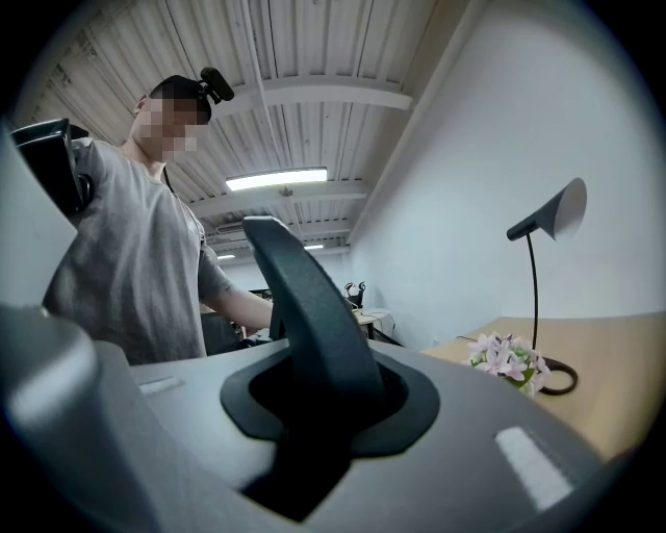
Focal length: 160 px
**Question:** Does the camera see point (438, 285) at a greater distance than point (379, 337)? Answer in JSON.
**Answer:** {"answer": false}

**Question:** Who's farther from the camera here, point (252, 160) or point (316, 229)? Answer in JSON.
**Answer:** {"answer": "point (316, 229)"}

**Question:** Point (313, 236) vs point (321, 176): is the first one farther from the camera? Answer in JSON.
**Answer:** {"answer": true}

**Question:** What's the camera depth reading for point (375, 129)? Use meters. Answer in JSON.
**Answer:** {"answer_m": 1.56}

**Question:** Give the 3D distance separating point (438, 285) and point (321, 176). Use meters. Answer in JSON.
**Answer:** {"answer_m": 1.64}

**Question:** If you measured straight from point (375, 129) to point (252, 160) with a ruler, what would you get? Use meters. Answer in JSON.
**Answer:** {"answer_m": 1.65}

